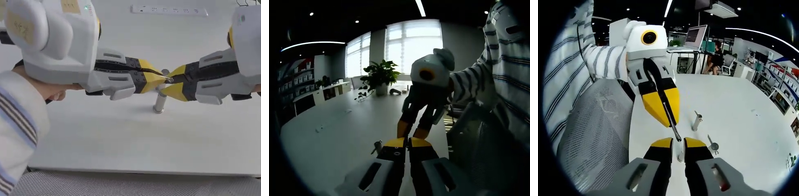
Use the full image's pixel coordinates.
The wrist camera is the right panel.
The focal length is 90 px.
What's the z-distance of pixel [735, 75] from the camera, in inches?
Close to 105.5 in.
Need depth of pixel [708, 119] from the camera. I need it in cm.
Approximately 29.0 cm.
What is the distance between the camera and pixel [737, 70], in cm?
About 252.3 cm.
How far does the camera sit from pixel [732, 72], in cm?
275.6 cm or so.
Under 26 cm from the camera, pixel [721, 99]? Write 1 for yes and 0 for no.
0
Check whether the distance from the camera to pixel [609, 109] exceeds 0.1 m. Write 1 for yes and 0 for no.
1
